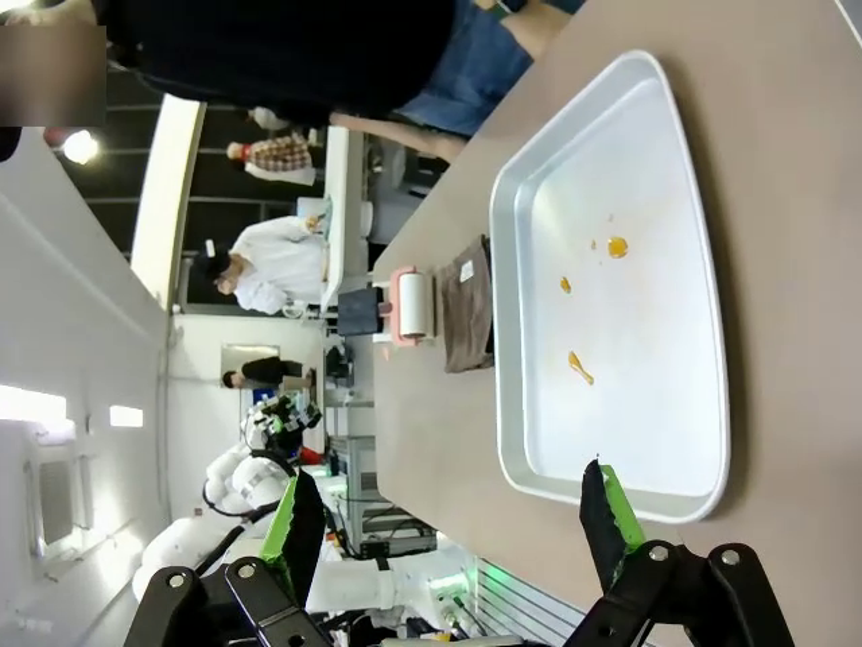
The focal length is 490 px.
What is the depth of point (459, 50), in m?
0.645
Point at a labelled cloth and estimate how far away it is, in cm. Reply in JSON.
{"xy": [465, 279], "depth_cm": 67.5}
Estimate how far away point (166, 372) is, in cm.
487.9
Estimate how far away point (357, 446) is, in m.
2.501
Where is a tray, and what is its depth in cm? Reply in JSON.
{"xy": [606, 174], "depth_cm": 40.1}
